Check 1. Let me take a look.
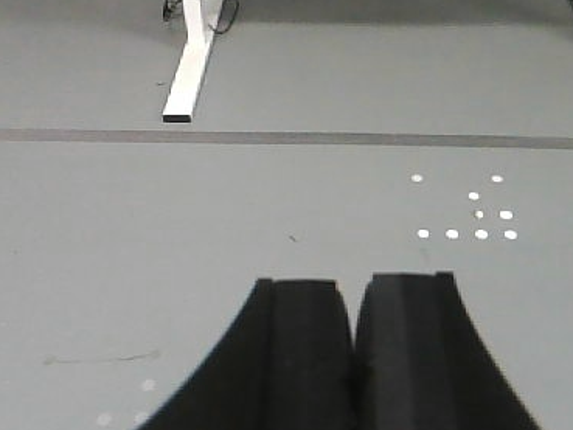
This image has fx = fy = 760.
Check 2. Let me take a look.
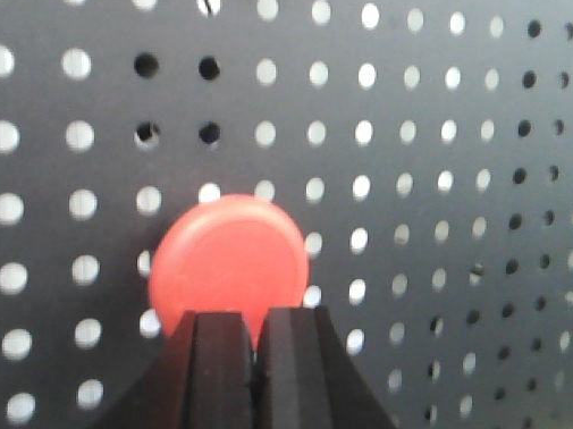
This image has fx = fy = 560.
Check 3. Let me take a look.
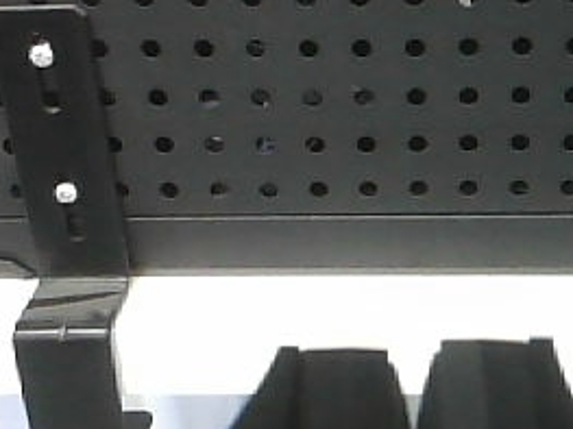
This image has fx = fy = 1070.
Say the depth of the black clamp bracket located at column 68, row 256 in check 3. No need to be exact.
about 0.4 m
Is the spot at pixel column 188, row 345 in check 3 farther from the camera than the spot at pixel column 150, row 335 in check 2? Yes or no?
yes
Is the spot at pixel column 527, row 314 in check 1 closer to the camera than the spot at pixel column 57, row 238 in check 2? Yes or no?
no
